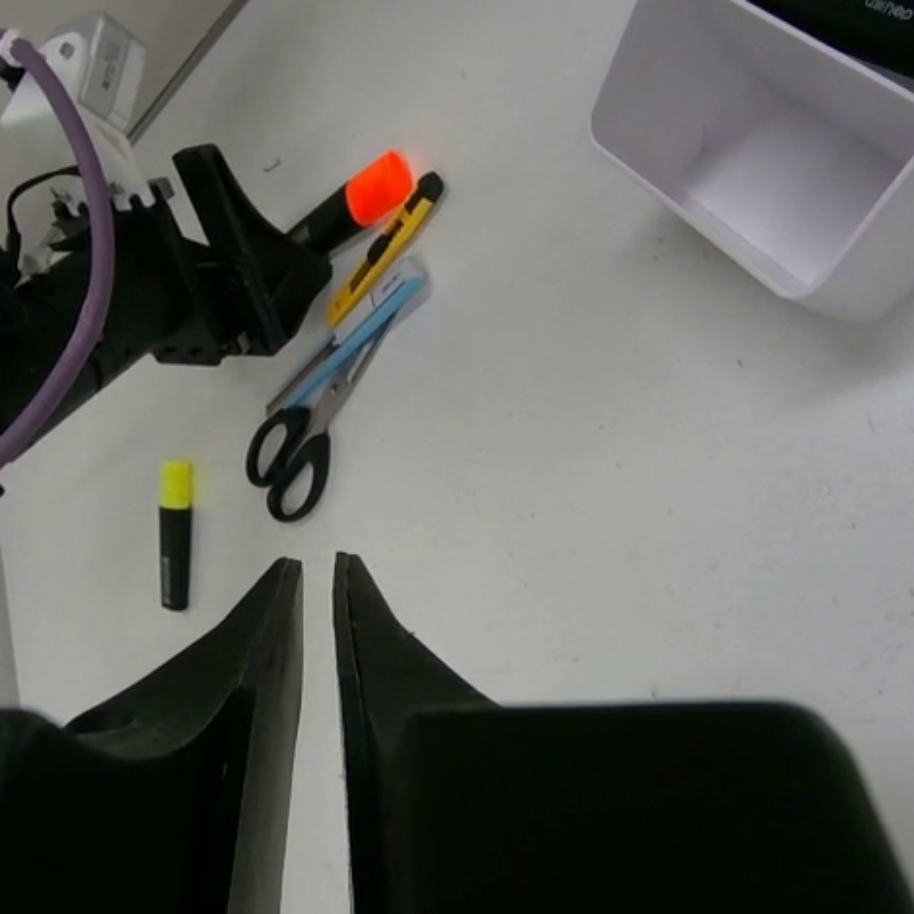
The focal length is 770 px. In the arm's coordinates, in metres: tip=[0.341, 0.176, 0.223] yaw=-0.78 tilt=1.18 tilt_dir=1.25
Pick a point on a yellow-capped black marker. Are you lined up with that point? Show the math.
Yellow-capped black marker: pixel (175, 471)
Where the gripper would land if lowered straight down: (728, 554)
Error right in the image: about -0.353 m
Error up in the image: about 0.058 m
Image right, in the arm's axes = (cos(yaw), sin(yaw)) = (cos(-0.78), sin(-0.78)) = (0.711, -0.703)
Image up, in the arm's axes = (-sin(yaw), cos(yaw)) = (0.703, 0.711)
Move = error right * image right + error up * image up = -0.353 * (0.711, -0.703) + 0.058 * (0.703, 0.711) = (-0.210, 0.289) m
Goal = tip + move = (0.341, 0.176) + (-0.210, 0.289) = (0.131, 0.465) m
Length of the move = sqrt((-0.210)^2 + 0.289^2) = 0.357 m
Lined up (within 0.02 m)? 0.357 >= 0.02, so no
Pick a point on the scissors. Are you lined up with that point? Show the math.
Scissors: pixel (306, 448)
Where the gripper would land if lowered straight down: (728, 554)
Error right in the image: about -0.223 m
Error up in the image: about 0.062 m
Image right, in the arm's axes = (cos(yaw), sin(yaw)) = (cos(-0.78), sin(-0.78)) = (0.711, -0.703)
Image up, in the arm's axes = (-sin(yaw), cos(yaw)) = (0.703, 0.711)
Move = error right * image right + error up * image up = -0.223 * (0.711, -0.703) + 0.062 * (0.703, 0.711) = (-0.115, 0.201) m
Goal = tip + move = (0.341, 0.176) + (-0.115, 0.201) = (0.226, 0.377) m
Length of the move = sqrt((-0.115)^2 + 0.201^2) = 0.232 m
Lined up (within 0.02 m)? 0.232 >= 0.02, so no
